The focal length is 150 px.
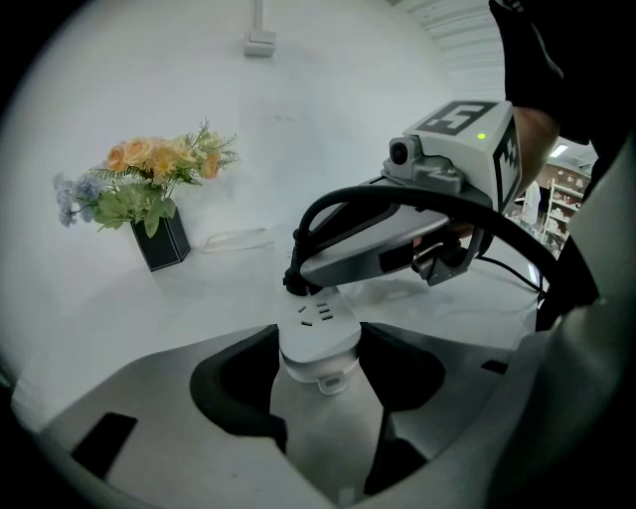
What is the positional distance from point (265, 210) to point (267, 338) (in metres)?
0.42

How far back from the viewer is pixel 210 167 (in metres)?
0.21

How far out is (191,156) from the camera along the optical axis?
0.15 metres

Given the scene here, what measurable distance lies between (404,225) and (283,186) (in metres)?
0.41

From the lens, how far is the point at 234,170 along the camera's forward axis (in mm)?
342

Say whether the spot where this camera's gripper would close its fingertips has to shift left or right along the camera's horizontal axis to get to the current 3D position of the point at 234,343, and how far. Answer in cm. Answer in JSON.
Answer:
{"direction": "left", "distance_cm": 4.0}

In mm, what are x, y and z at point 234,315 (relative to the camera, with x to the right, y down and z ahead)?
(-96, 72, 151)

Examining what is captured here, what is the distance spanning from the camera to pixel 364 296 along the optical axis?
0.17 m

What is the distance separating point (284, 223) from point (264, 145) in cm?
23.9

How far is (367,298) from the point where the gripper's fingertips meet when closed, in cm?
7.1

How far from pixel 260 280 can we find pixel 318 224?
131 mm

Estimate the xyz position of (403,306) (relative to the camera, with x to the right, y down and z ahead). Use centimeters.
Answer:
(9.3, 5.9, 14.6)

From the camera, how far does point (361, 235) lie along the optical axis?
0.11m

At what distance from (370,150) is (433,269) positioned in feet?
1.98

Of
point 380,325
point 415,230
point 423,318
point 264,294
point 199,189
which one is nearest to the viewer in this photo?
point 380,325

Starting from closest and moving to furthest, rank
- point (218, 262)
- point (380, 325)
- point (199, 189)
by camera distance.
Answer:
1. point (380, 325)
2. point (218, 262)
3. point (199, 189)

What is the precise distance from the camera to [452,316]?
12.2cm

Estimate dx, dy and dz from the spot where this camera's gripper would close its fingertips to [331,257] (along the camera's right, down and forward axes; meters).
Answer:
(0.001, -0.050, 0.001)

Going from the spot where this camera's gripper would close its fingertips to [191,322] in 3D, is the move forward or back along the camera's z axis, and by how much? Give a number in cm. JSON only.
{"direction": "forward", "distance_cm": 2.8}

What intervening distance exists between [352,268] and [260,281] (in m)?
0.15

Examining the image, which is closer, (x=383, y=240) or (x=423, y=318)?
(x=383, y=240)

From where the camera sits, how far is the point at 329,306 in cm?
10.5

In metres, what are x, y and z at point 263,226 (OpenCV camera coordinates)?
(-0.167, -0.082, 0.437)

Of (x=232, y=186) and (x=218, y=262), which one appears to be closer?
(x=218, y=262)

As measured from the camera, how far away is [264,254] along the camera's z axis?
0.920ft

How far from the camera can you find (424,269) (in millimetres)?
133
